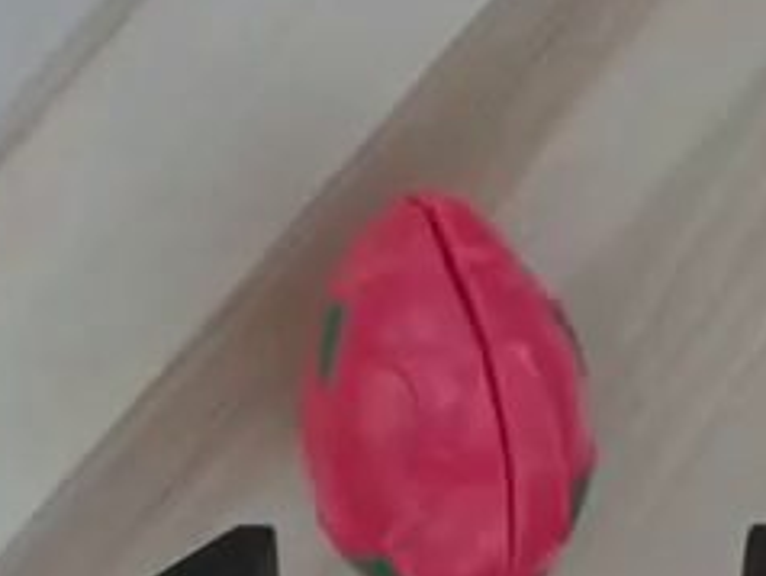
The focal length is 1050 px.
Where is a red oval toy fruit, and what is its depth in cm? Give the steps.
Location: (452, 455)
Opposite edges: (339, 549), (553, 299)
Size in pixels = sqrt((553 - 339)^2 + (549 - 299)^2) = 329 px
Physical size: about 4.9 cm
Distance from the camera = focal length * physical size / size in pixels = 1050 * 4.9 / 329 = 15.6 cm
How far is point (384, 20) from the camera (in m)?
0.18
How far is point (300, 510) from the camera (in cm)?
19.8
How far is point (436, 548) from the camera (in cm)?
14.7
